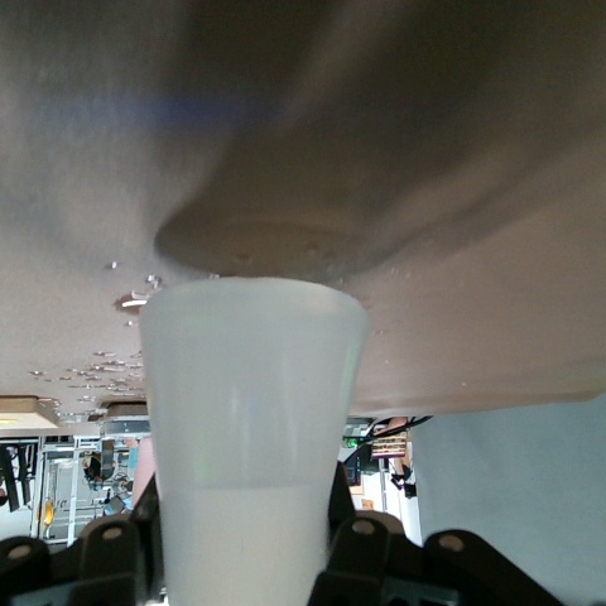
Prompt: What is the depth value of the cup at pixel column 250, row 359 (millimeters)? Answer in a sentence.
Response: Along the camera's viewing axis, the cup is 125 millimetres out.

